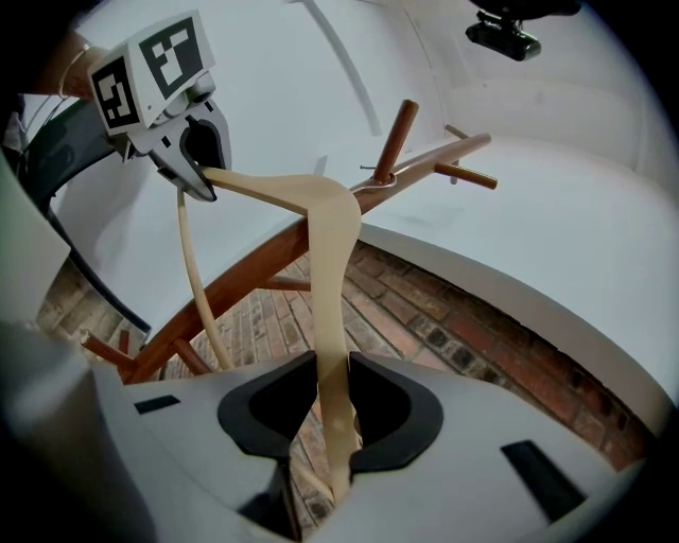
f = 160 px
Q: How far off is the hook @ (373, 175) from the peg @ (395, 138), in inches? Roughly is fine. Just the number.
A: 2
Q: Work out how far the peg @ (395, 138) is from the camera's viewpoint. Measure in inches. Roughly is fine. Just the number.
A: 5
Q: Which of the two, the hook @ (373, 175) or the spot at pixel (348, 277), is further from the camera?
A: spot at pixel (348, 277)
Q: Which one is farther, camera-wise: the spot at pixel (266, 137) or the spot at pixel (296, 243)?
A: spot at pixel (266, 137)
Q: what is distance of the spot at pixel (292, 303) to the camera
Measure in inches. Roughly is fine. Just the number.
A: 22
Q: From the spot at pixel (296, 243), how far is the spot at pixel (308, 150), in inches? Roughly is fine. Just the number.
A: 35
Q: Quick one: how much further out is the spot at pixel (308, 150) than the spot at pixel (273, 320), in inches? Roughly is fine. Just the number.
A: 8
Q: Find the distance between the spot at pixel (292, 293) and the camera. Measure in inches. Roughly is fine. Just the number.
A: 24
